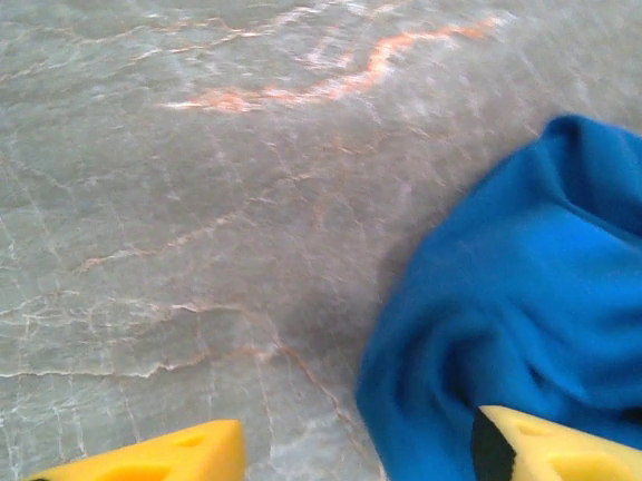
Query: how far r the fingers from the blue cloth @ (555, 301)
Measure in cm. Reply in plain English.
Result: The fingertips are 8.1 cm from the blue cloth.
